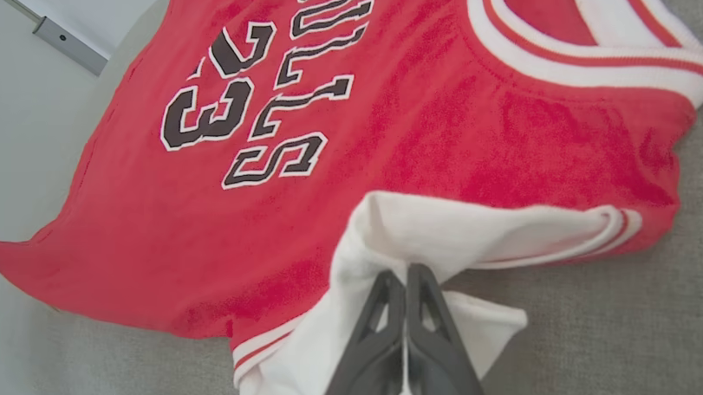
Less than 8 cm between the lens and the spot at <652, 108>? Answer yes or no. No.
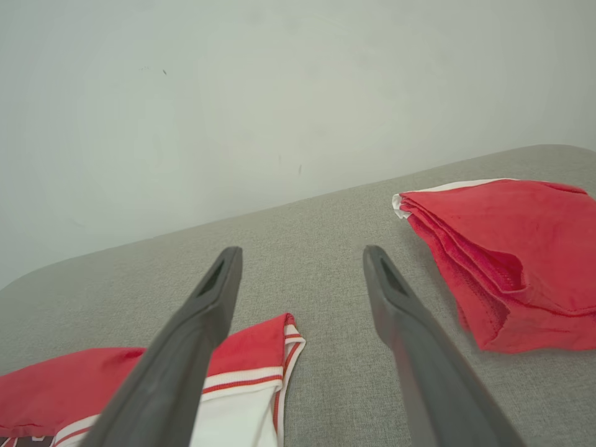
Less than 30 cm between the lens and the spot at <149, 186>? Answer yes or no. No.
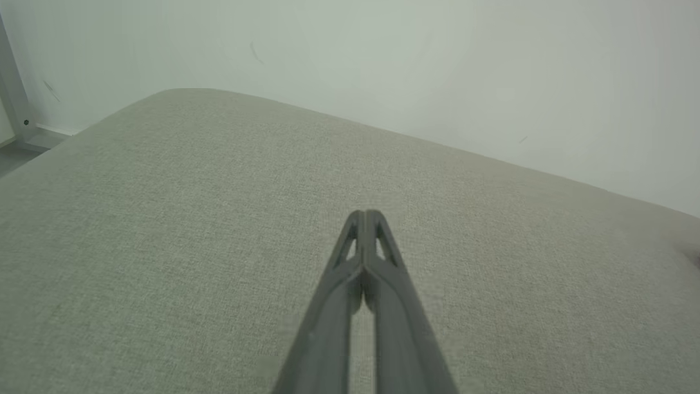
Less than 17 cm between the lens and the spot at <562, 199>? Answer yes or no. No.
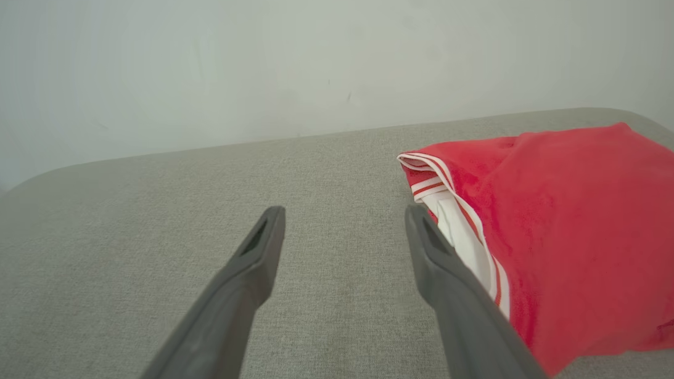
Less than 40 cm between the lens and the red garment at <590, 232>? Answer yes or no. Yes.
